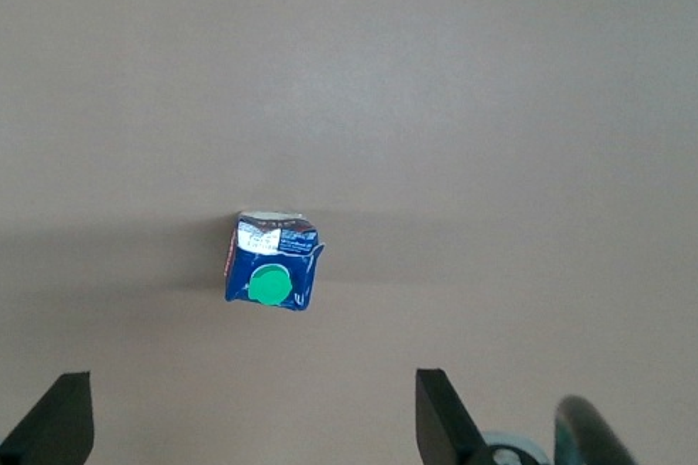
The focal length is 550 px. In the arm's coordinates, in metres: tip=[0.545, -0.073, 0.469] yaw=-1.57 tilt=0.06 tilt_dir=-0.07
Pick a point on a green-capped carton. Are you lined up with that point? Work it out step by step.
Green-capped carton: at (273, 261)
Going straight down, the gripper lands at: (271, 237)
Gap right in the picture ≈ 0.001 m
Gap up in the picture ≈ -0.019 m
Picture right, in the arm's axes = (cos(yaw), sin(yaw)) = (cos(-1.57), sin(-1.57)) = (0.001, -1.000)
Picture up, in the arm's axes = (-sin(yaw), cos(yaw)) = (1.000, 0.001)
Move = gap right × picture right + gap up × picture up = 0.001 × (0.001, -1.000) + (-0.019) × (1.000, 0.001) = (-0.019, -0.001) m
Target = tip + move = (0.545, -0.073) + (-0.019, -0.001) = (0.526, -0.074) m
Distance to move = √((-0.019)² + (-0.001)²) = 0.019 m
Lined up (within 0.02 m)? 0.019 < 0.02, so yes
